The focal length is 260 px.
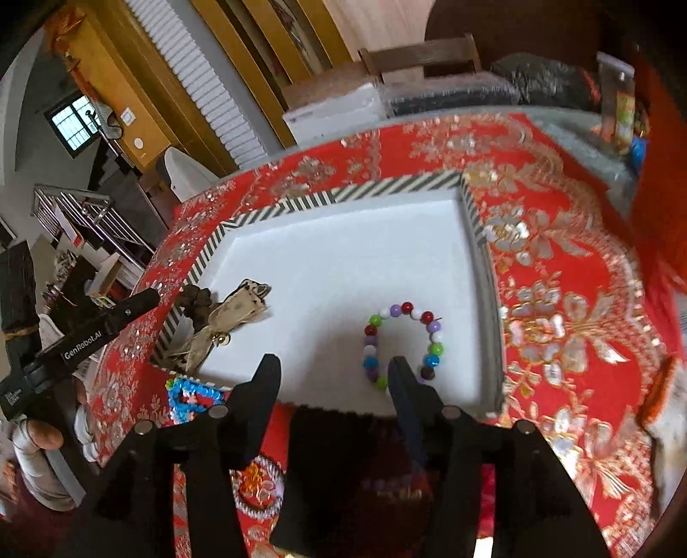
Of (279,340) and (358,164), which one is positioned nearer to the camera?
(279,340)

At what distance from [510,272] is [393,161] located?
25.1cm

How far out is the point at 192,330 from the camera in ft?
0.970

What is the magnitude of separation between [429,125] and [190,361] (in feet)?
1.692

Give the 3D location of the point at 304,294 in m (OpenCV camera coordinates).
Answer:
(-0.026, 0.000, 0.253)

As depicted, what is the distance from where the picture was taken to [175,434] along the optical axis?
63 millimetres

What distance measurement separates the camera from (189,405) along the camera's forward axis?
22.0 centimetres

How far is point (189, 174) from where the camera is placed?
0.972 metres

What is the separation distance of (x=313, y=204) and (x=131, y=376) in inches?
14.64

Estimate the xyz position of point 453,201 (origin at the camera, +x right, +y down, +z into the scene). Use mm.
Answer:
(129, -98, 247)

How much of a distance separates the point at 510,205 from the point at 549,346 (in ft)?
0.514

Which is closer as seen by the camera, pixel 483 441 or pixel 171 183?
pixel 483 441

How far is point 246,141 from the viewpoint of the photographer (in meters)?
1.011

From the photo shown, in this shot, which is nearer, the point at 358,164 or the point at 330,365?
the point at 330,365

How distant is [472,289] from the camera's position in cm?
18.7

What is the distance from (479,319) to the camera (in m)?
0.171

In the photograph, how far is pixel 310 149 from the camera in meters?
0.485

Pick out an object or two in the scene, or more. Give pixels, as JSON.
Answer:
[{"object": "bracelet", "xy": [404, 344]}]
